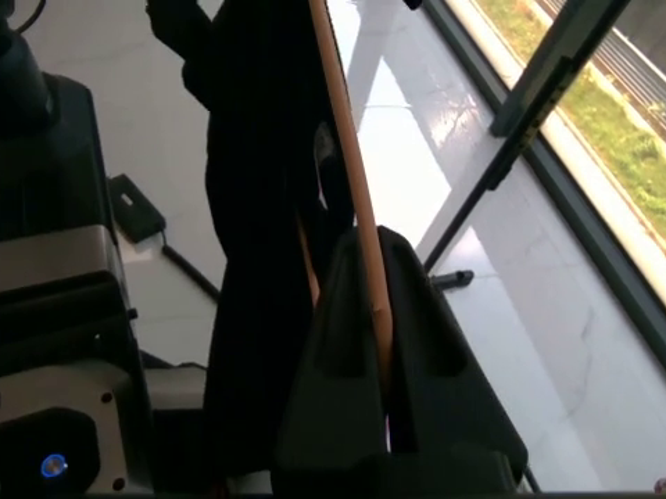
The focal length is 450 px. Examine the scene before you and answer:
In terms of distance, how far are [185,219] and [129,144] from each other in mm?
294

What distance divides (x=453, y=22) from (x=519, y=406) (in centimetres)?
145.2

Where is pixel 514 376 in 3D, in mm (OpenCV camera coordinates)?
(410, 288, 1015)

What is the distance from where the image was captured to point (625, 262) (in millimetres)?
1212

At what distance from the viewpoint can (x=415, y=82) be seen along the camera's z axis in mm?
1539

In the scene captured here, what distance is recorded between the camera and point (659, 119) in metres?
3.725

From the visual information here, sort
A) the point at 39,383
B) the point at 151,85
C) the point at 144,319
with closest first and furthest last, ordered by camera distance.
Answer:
1. the point at 39,383
2. the point at 144,319
3. the point at 151,85

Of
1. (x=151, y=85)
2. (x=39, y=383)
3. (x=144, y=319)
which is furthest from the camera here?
(x=151, y=85)

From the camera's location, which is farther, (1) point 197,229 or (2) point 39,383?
(1) point 197,229

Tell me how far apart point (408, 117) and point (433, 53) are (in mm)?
406

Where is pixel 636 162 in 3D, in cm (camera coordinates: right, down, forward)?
(255.0, -73.0, 375.8)

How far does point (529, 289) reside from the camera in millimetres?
1159

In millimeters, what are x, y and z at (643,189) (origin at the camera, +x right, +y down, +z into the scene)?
(2579, -502, 3715)

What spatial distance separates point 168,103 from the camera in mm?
1300

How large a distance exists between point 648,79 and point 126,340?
15.116 ft

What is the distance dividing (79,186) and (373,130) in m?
1.077

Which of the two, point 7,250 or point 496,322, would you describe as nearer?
point 7,250

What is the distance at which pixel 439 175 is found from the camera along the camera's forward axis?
4.320 ft

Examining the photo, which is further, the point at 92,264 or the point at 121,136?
the point at 121,136

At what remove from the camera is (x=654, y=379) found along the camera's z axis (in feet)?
3.479

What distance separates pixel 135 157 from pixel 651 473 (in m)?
1.408

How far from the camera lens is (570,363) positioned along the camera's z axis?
3.455 ft

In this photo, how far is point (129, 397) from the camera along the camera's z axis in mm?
326
